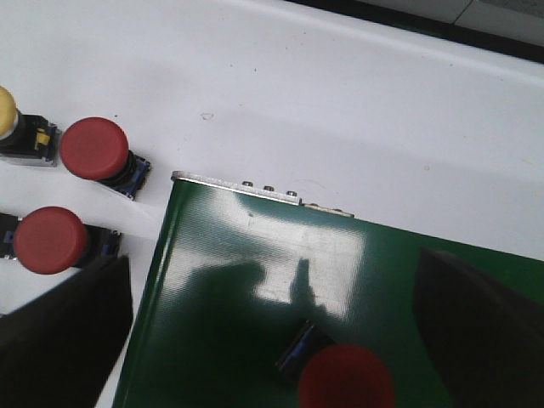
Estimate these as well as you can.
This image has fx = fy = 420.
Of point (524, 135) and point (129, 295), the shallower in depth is point (129, 295).
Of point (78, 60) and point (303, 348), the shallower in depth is point (303, 348).
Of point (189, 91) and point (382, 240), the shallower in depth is point (382, 240).
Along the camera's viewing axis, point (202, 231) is 245mm out.
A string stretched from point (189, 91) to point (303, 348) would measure 214mm.
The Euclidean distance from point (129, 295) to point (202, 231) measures 145mm.
